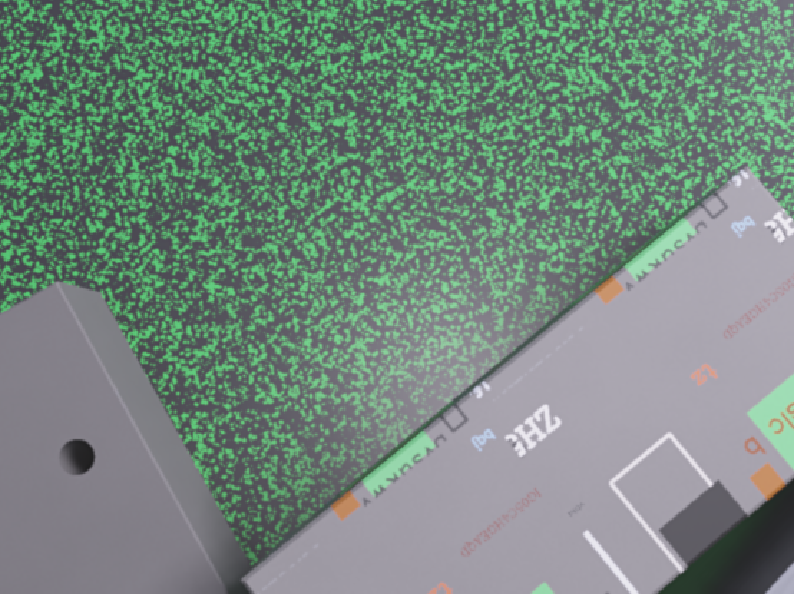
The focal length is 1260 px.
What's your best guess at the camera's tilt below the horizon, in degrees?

86°

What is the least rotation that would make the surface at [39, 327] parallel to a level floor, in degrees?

0°

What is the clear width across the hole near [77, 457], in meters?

0.008 m

